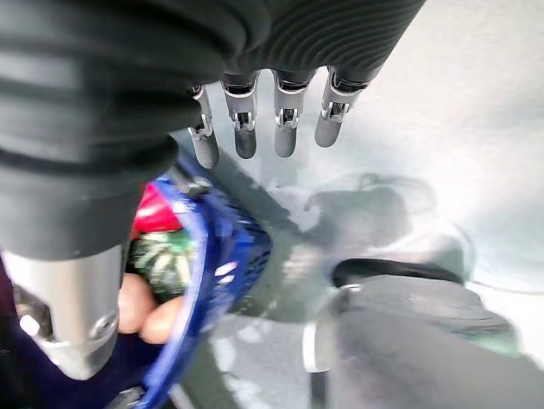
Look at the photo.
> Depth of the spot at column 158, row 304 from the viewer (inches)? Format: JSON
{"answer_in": 16.8}
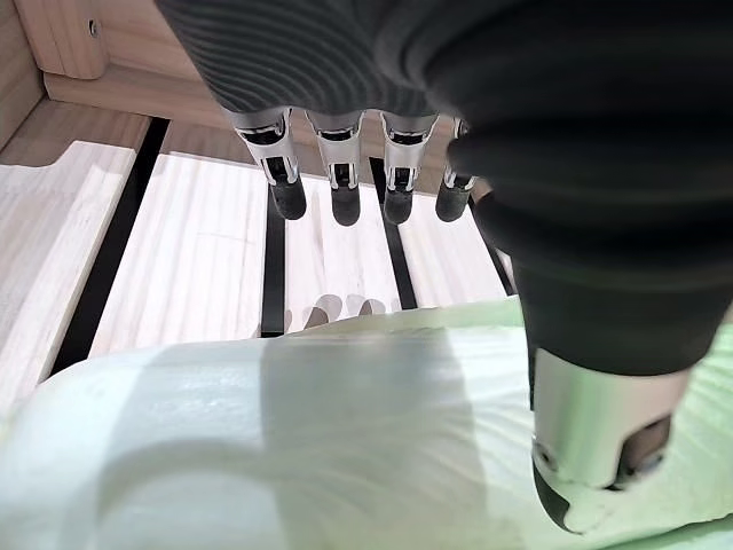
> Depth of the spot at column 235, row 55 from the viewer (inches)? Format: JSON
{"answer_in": 2.8}
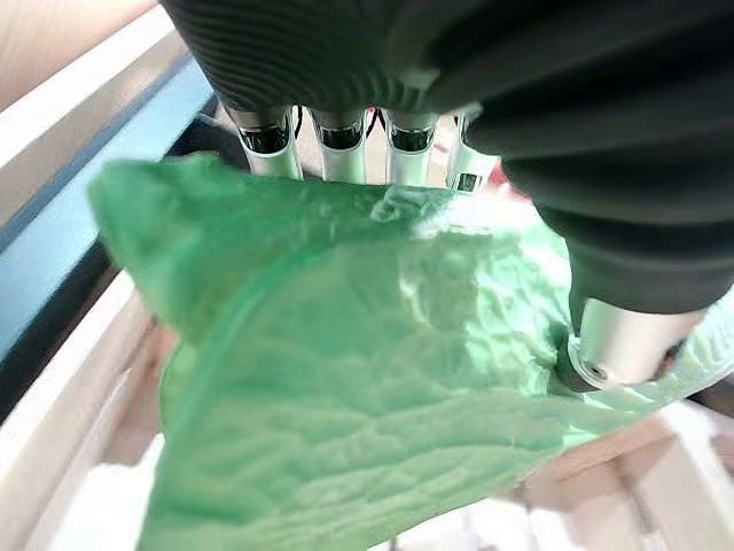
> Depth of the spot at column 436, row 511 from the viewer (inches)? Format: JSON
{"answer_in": 4.3}
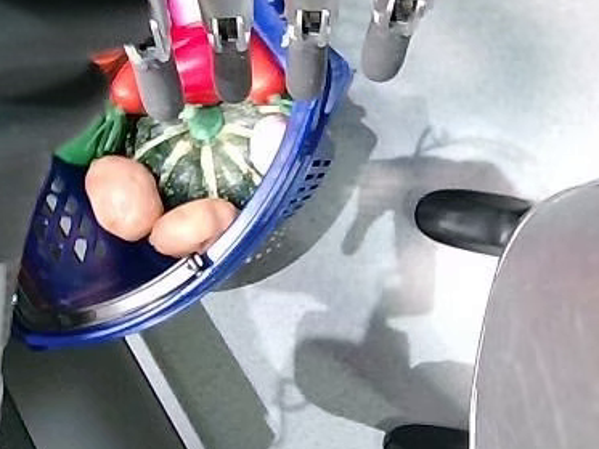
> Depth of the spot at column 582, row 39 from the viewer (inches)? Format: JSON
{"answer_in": 25.9}
